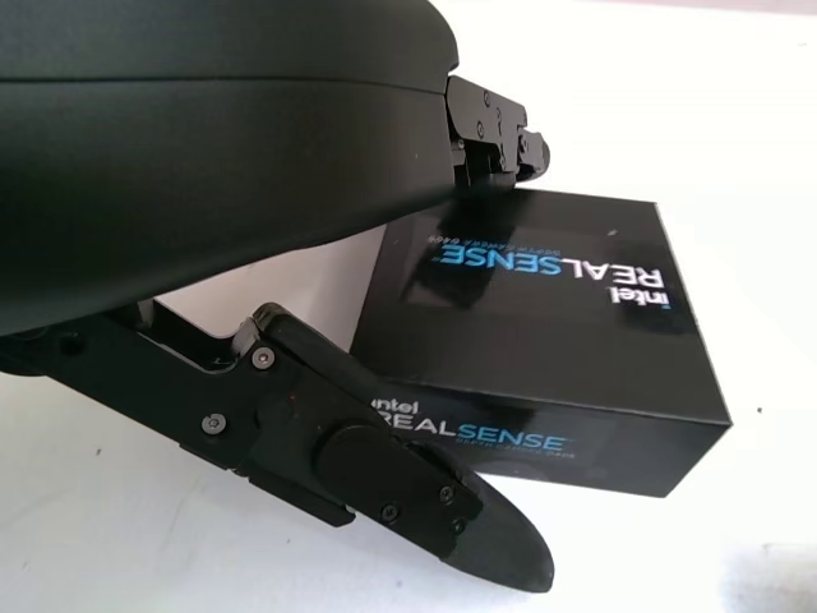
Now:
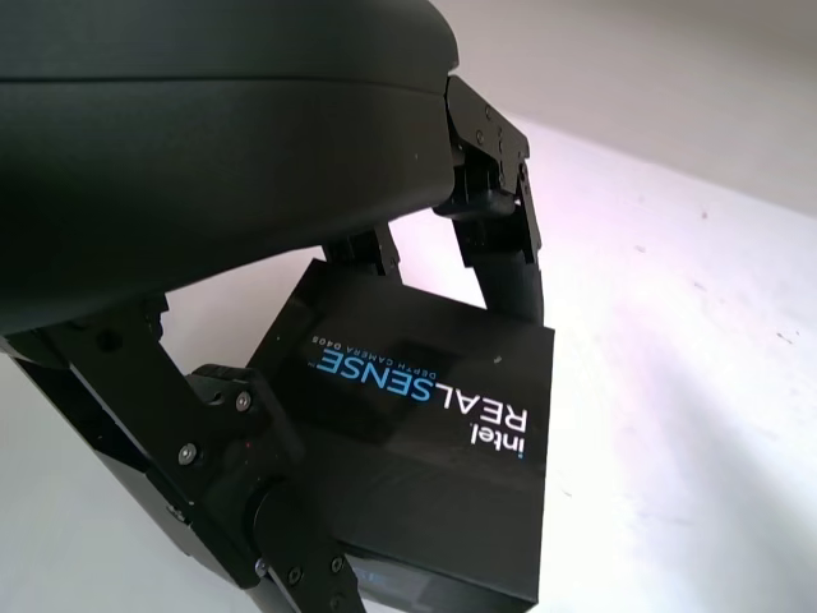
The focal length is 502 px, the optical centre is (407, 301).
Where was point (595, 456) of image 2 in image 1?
[809, 283]
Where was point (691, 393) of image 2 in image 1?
out of view
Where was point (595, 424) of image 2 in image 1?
[792, 251]
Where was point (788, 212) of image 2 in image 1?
out of view
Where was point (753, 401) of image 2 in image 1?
out of view
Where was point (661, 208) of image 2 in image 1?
[759, 31]
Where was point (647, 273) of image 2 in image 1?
[775, 94]
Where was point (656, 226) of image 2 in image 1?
[762, 48]
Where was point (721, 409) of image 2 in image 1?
out of view
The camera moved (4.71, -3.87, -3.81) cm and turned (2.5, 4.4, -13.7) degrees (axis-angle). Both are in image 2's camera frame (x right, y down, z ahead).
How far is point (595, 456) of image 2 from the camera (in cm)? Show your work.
Same point in image 1: (809, 283)
Lens distortion: small
With the camera's turn undone = (809, 283) rotated by (-2.5, -4.4, 13.7) degrees = (742, 391)
Shift in x = 742 - 595 = 147 px
Pixels from centre = 742 - 407 = 335 px
Depth = (focal length * move right - pixels from centre * move ahead) / shift = (502 * 4.71 - 335 * (-3.81)) / 147 = (2364.42 - (-1276.35)) / 147 = 3640.77 / 147 = 24.8 cm
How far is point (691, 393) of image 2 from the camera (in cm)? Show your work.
Same point in image 1: out of view, so can't triangulate
Estimated depth ~ 28.4 cm
